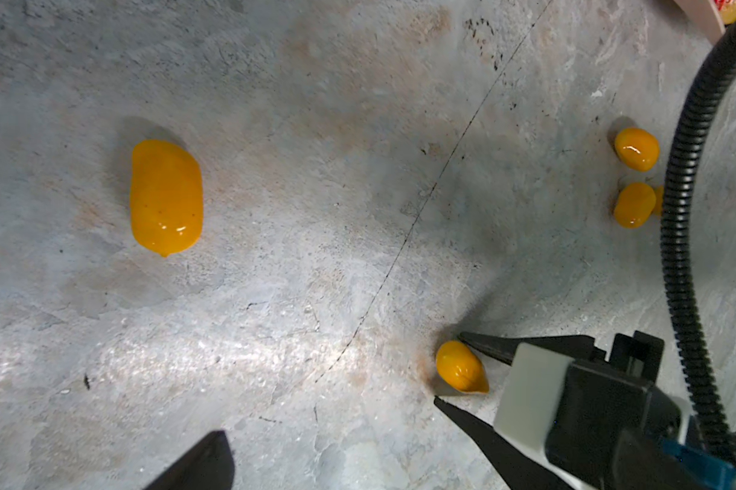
**How far is the small yellow-orange oval fruit at column 165, row 201 in front of your fingers, counting only the direction they point?**
70 millimetres

**Estimate how far the small yellow-orange oval fruit at column 165, row 201 sits to the left or right of the gripper tips.**
93 millimetres to the left

**How far do you have to raise or lower the gripper, in its own frame, to point straight at the small yellow-orange oval fruit at column 165, row 201?**
26 millimetres up

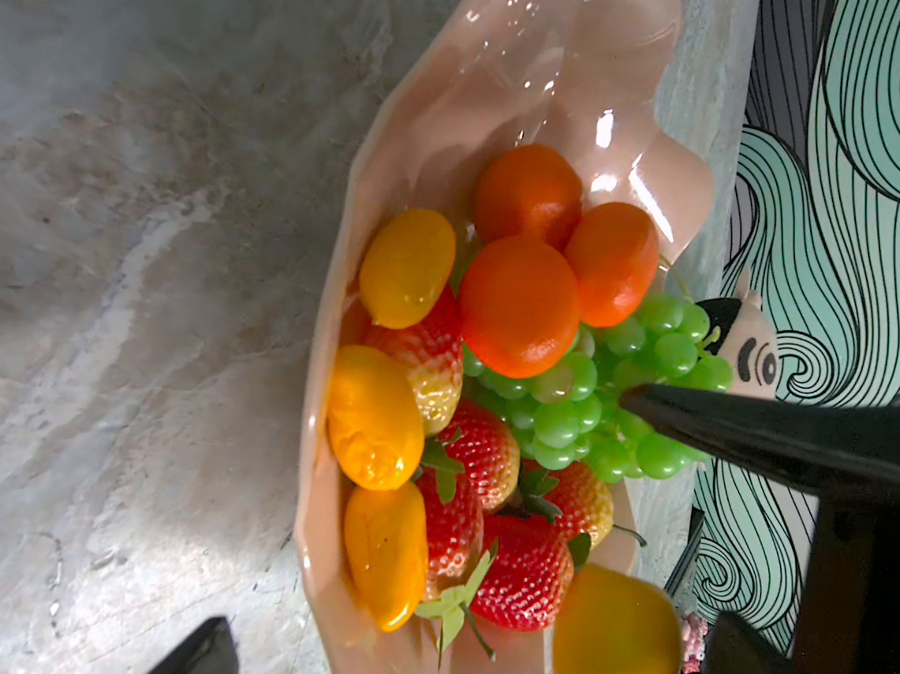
**How far is the fruit bowl at column 539, row 65 in front of your fingers, counting only the direction they point?**
133 millimetres

**Estimate how far the tangerine at column 518, row 302 sits to the left or right of the gripper tips.**
16 millimetres to the right

**How far do you have to raise or lower the gripper, in its own frame, to point straight at the fruit bowl at column 539, row 65?**
83 millimetres up

